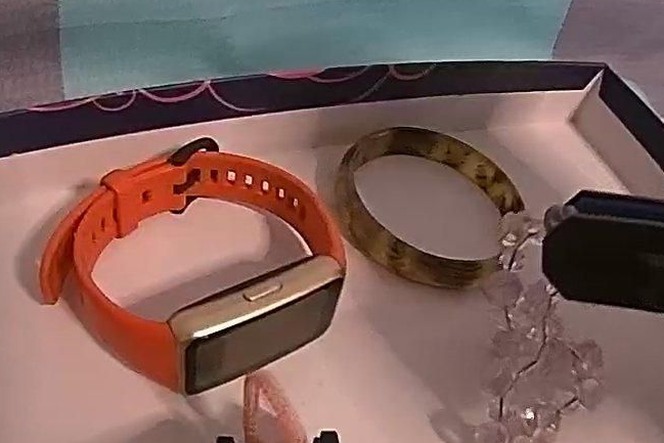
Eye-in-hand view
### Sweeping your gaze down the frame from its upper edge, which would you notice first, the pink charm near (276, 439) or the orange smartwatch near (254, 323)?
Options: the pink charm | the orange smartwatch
the orange smartwatch

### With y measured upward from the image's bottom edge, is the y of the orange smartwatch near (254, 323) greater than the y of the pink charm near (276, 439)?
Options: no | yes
yes

